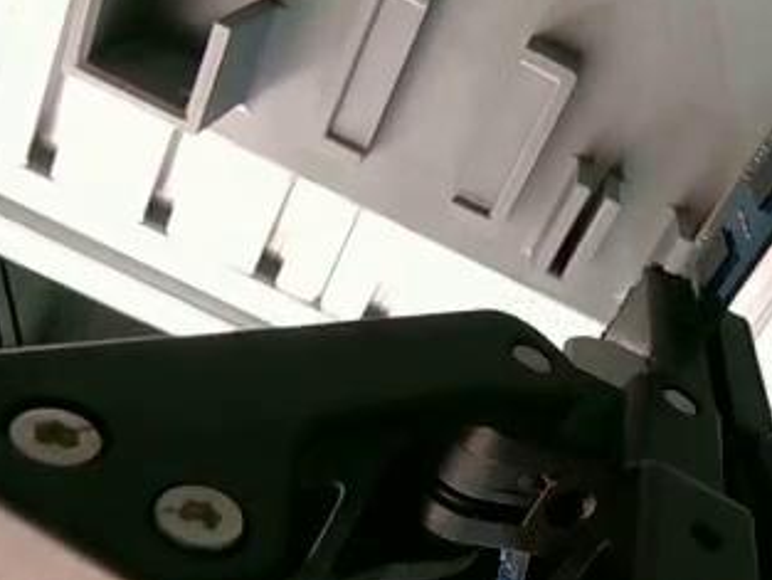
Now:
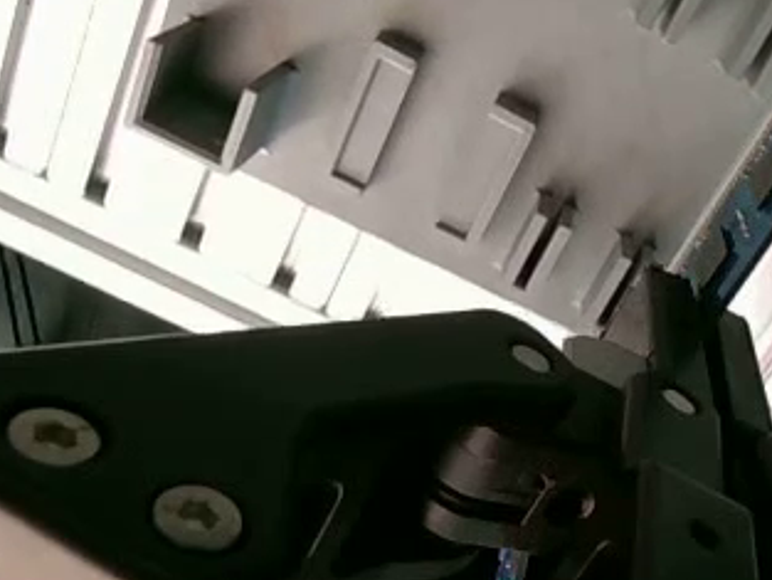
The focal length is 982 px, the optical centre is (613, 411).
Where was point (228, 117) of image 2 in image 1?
[194, 60]
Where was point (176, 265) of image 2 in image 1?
[143, 251]
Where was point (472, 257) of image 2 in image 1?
[496, 240]
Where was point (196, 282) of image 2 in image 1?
[169, 273]
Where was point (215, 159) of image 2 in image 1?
[180, 114]
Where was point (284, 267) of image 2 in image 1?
[270, 252]
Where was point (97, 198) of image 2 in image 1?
[43, 168]
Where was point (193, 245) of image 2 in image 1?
[160, 226]
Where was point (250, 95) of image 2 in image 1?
[221, 32]
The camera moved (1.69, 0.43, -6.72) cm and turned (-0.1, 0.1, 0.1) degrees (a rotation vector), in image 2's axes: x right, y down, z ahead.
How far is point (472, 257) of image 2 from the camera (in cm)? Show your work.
Same point in image 1: (496, 240)
Lens distortion: small
With the camera's turn undone = (496, 240) rotated by (0.1, -0.1, -0.1) degrees = (494, 238)
Disparity in x = 494 - 472 = 22 px
Pixels from centre = 494 - 613 = -119 px
Depth = (focal length × move right - pixels from centre × move ahead) / disparity = (982 × 1.69 - (-119) × (-6.72)) / 22 = (1659.58 - 799.68) / 22 = 859.9 / 22 = 39.1 cm
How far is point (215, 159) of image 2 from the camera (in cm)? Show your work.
Same point in image 1: (180, 114)
Lens distortion: small
With the camera's turn undone = (180, 114) rotated by (0.1, -0.1, -0.1) degrees = (177, 113)
Disparity in y = 113 - 159 = -46 px
Pixels from centre = 113 - 411 = -298 px
Depth = (focal length × move down - pixels from centre × move ahead) / disparity = (982 × 0.43 - (-298) × (-6.72)) / (-46) = (422.26 - 2002.56) / (-46) = -1580.3 / (-46) = 34.4 cm
